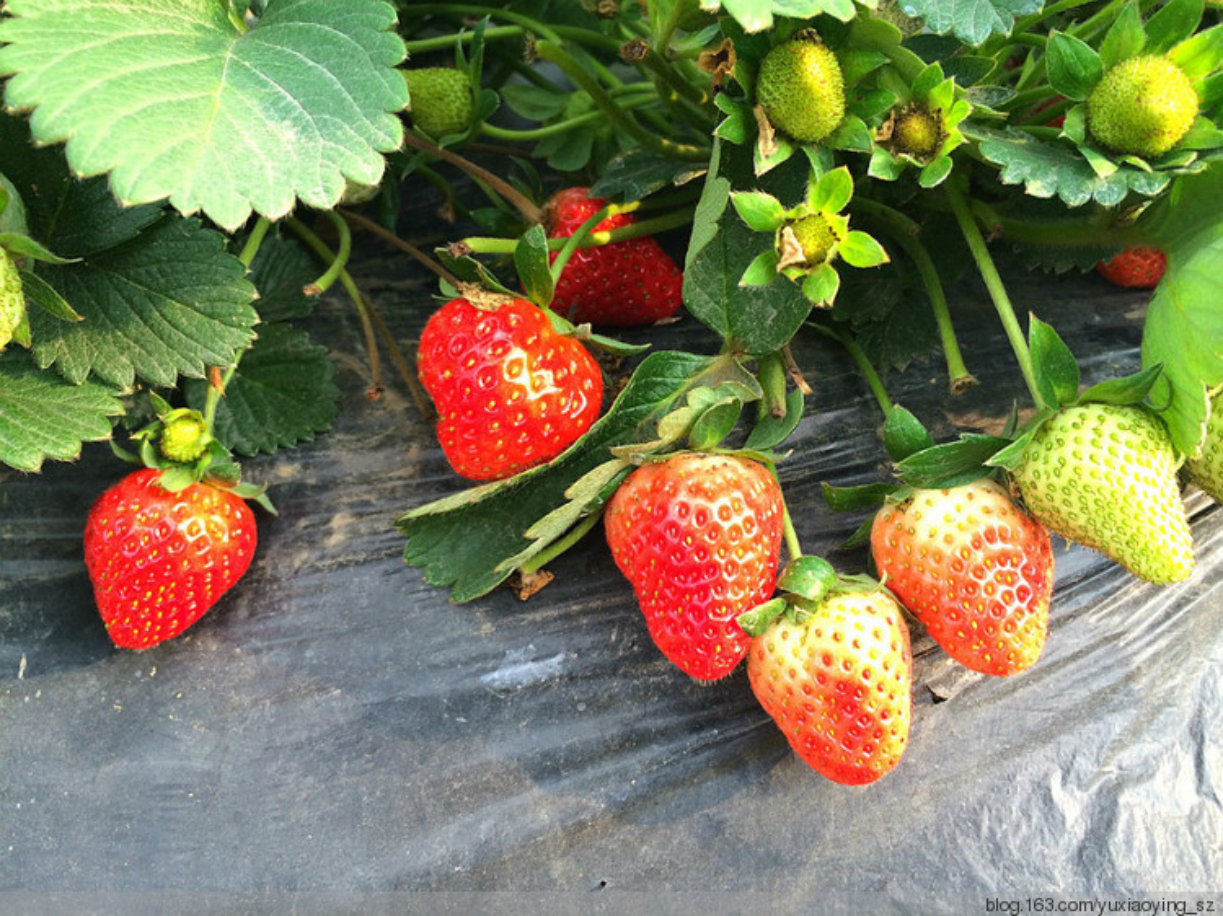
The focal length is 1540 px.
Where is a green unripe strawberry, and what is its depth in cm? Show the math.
Position in the image: (1111, 488)
Edges: (1047, 421), (1191, 571)
Size in pixels = √((1191 − 1047)² + (571 − 421)²) = 208 px
True size ≈ 3.9 cm
Distance = focal length × true size ÷ size in pixels = 1540 × 3.9 ÷ 208 = 28.9 cm
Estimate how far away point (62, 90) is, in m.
0.27
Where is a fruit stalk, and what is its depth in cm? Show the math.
Position in the image: (591, 237)
Edges: (462, 246), (690, 222)
Size in pixels = √((690 − 462)² + (246 − 222)²) = 229 px
True size ≈ 5.0 cm
Distance = focal length × true size ÷ size in pixels = 1540 × 5.0 ÷ 229 = 33.6 cm
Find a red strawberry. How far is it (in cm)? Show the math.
Position in the image: (698, 553)
Edges: (693, 453), (703, 678)
Size in pixels = √((703 − 693)² + (678 − 453)²) = 225 px
True size ≈ 4.3 cm
Distance = focal length × true size ÷ size in pixels = 1540 × 4.3 ÷ 225 = 29.4 cm
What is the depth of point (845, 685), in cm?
29.0
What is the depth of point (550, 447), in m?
0.31
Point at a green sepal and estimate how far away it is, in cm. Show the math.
Position in the image: (951, 462)
Edges: (900, 478), (1010, 442)
Size in pixels = √((1010 − 900)² + (478 − 442)²) = 116 px
True size ≈ 2.2 cm
Distance = focal length × true size ÷ size in pixels = 1540 × 2.2 ÷ 116 = 29.2 cm
